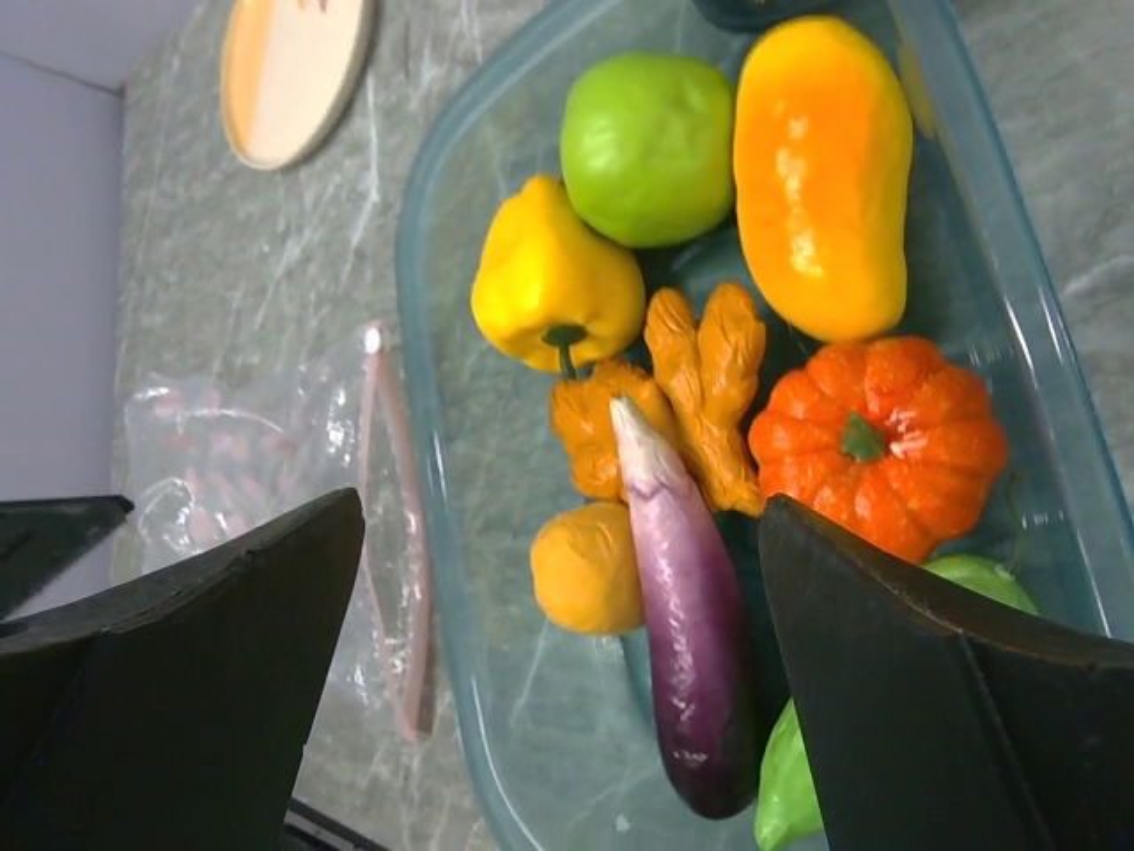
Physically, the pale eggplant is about 147 mm in length.
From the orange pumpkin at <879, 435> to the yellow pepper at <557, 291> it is 140 mm.
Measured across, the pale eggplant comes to 39 mm.
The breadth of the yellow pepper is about 86 mm.
